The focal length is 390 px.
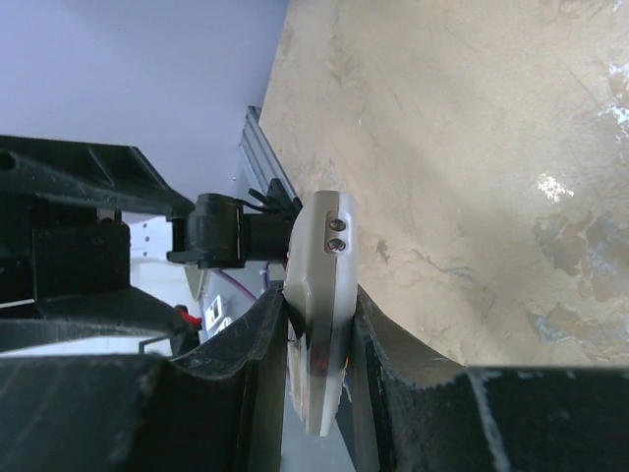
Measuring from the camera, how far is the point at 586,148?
0.204 m

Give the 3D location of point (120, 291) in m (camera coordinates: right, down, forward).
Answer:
(-0.117, 0.029, 0.223)

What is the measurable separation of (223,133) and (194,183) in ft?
0.410

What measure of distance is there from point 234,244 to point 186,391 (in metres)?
0.407

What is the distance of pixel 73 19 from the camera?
50.9 centimetres

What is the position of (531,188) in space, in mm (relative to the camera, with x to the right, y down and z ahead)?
(126, -33, 232)

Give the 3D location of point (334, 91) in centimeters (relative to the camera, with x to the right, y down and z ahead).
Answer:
(1.4, -17.1, 43.9)

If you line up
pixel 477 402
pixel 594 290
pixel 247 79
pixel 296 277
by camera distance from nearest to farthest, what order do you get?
pixel 477 402
pixel 296 277
pixel 594 290
pixel 247 79

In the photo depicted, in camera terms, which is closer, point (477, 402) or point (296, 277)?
point (477, 402)

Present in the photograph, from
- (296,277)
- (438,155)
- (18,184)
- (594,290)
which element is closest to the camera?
(296,277)

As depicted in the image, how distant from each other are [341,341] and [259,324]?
29 millimetres

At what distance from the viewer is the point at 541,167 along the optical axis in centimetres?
22.6

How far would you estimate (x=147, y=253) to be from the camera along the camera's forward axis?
457 millimetres

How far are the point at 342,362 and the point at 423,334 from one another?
21.2cm

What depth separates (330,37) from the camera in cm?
44.6

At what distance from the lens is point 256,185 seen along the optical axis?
0.661m

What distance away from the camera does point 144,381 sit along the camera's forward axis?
34 millimetres

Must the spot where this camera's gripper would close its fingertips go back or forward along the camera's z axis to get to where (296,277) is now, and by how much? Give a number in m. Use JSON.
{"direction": "back", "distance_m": 0.037}

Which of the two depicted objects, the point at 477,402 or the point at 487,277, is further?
the point at 487,277

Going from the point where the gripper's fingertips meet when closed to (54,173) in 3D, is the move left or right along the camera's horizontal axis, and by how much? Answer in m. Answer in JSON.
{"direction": "left", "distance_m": 0.117}

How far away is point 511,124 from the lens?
0.244 m

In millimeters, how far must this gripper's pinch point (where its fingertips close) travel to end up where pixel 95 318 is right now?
117

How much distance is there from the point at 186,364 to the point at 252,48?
0.637 metres

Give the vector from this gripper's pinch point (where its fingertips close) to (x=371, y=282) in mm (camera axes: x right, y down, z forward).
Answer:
(49, 22, 228)

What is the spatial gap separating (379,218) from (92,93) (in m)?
0.504

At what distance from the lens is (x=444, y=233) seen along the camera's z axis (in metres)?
0.293

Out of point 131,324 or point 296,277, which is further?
point 131,324
